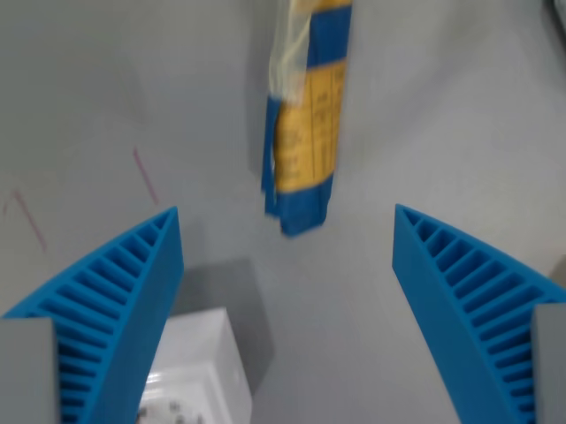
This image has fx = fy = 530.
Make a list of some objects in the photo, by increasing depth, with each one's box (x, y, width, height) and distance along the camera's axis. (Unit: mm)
blue and yellow packet: [262, 0, 90, 237], 226 mm
white box: [138, 309, 114, 115], 251 mm

